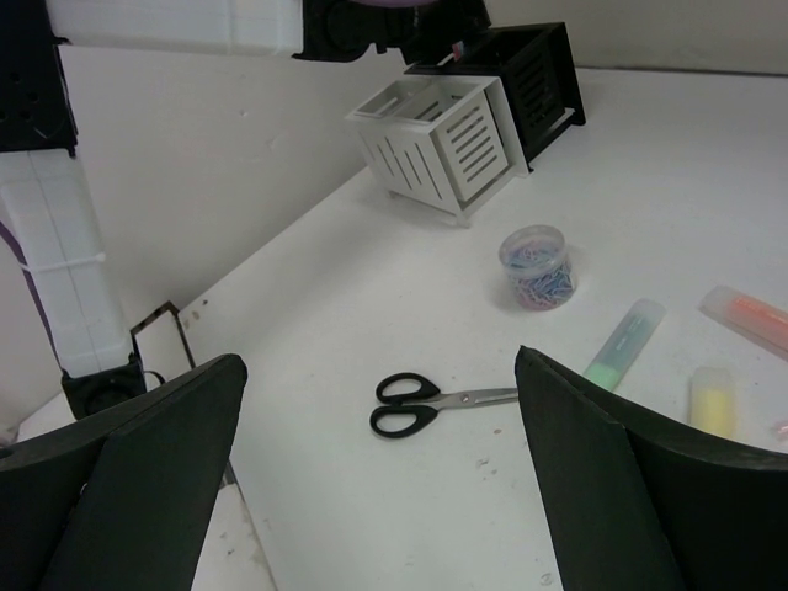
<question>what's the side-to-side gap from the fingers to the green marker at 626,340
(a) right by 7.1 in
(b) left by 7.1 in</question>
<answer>a</answer>
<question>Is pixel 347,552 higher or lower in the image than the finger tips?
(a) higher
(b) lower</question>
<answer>b</answer>
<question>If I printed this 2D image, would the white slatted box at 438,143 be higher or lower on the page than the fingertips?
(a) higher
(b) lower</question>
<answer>a</answer>
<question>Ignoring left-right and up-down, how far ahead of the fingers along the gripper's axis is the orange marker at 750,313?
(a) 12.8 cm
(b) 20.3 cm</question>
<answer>a</answer>
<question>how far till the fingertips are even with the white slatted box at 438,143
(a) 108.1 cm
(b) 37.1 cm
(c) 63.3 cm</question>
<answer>b</answer>
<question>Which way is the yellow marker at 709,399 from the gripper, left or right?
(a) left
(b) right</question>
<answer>b</answer>
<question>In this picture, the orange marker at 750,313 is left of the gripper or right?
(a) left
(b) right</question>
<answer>b</answer>
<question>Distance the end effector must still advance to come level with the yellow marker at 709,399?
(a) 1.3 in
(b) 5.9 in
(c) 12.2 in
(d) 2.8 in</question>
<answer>d</answer>
